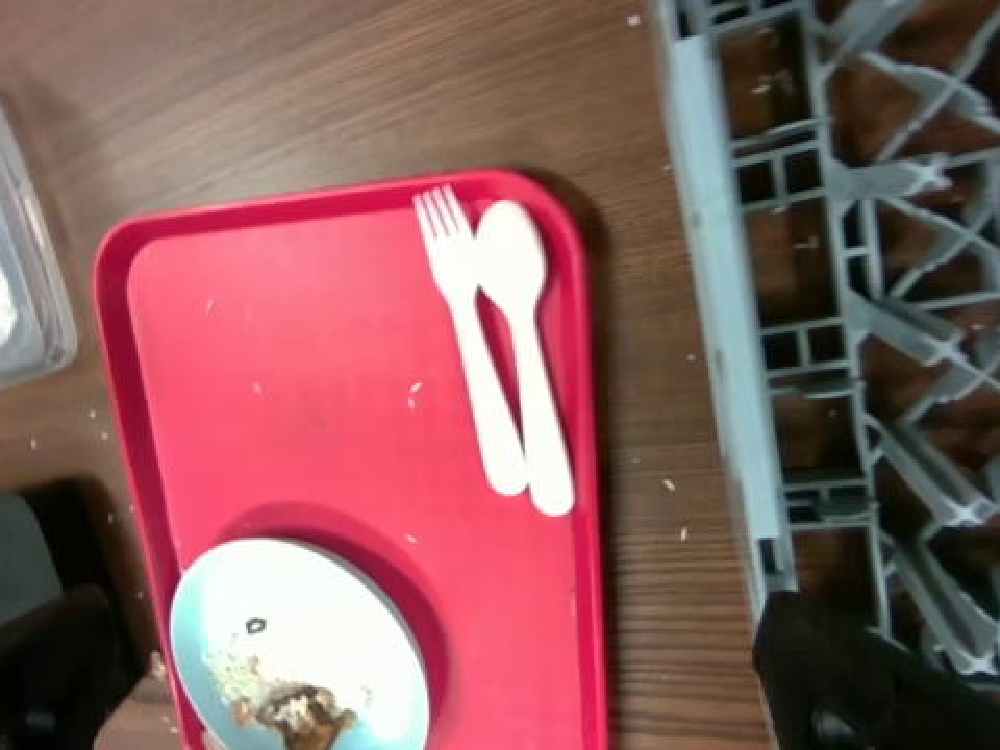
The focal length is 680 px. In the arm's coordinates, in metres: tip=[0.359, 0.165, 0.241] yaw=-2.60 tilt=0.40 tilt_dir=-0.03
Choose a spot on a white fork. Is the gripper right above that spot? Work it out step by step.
White fork: pixel (444, 226)
Going straight down, the gripper lands at: (610, 340)
Error right in the image ≈ -0.080 m
Error up in the image ≈ 0.053 m
Image right, in the arm's axes = (cos(yaw), sin(yaw)) = (cos(-2.60), sin(-2.60)) = (-0.857, -0.516)
Image up, in the arm's axes = (-sin(yaw), cos(yaw)) = (0.516, -0.857)
Move = error right * image right + error up * image up = -0.080 * (-0.857, -0.516) + 0.053 * (0.516, -0.857) = (0.096, -0.004) m
New position = tip + move = (0.359, 0.165) + (0.096, -0.004) = (0.455, 0.161) m
Distance to move = sqrt(0.096^2 + (-0.004)^2) = 0.096 m
Lined up (within 0.02 m)? 0.096 >= 0.02, so no
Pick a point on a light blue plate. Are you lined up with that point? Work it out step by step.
Light blue plate: pixel (278, 603)
Going straight down, the gripper lands at: (610, 340)
Error right in the image ≈ -0.193 m
Error up in the image ≈ -0.178 m
Image right, in the arm's axes = (cos(yaw), sin(yaw)) = (cos(-2.60), sin(-2.60)) = (-0.857, -0.516)
Image up, in the arm's axes = (-sin(yaw), cos(yaw)) = (0.516, -0.857)
Move = error right * image right + error up * image up = -0.193 * (-0.857, -0.516) + (-0.178) * (0.516, -0.857) = (0.074, 0.252) m
New position = tip + move = (0.359, 0.165) + (0.074, 0.252) = (0.433, 0.417) m
Distance to move = sqrt(0.074^2 + 0.252^2) = 0.263 m
Lined up (within 0.02 m)? 0.263 >= 0.02, so no
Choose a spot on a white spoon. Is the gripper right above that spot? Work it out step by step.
White spoon: pixel (513, 267)
Going straight down, the gripper lands at: (610, 340)
Error right in the image ≈ -0.046 m
Error up in the image ≈ 0.034 m
Image right, in the arm's axes = (cos(yaw), sin(yaw)) = (cos(-2.60), sin(-2.60)) = (-0.857, -0.516)
Image up, in the arm's axes = (-sin(yaw), cos(yaw)) = (0.516, -0.857)
Move = error right * image right + error up * image up = -0.046 * (-0.857, -0.516) + 0.034 * (0.516, -0.857) = (0.057, -0.005) m
New position = tip + move = (0.359, 0.165) + (0.057, -0.005) = (0.416, 0.160) m
Distance to move = sqrt(0.057^2 + (-0.005)^2) = 0.057 m
Lined up (within 0.02 m)? 0.057 >= 0.02, so no
